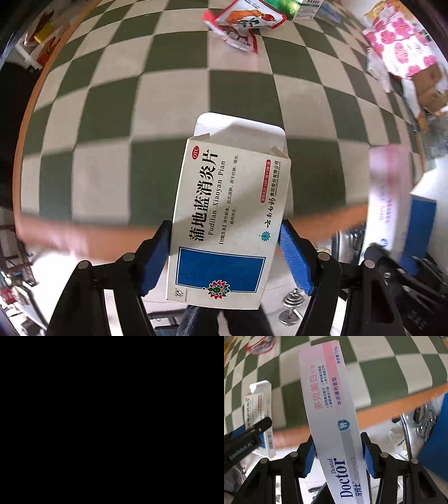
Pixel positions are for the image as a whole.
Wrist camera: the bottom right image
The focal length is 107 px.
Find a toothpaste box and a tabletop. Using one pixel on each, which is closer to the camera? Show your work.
Toothpaste box: at (330, 400), depth: about 9.8 cm
Tabletop: at (391, 341), depth: about 14.6 cm
Depths: 9.8 < 14.6
Closer: toothpaste box
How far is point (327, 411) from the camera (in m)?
0.10
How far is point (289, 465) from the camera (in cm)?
6.1
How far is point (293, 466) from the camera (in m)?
0.06
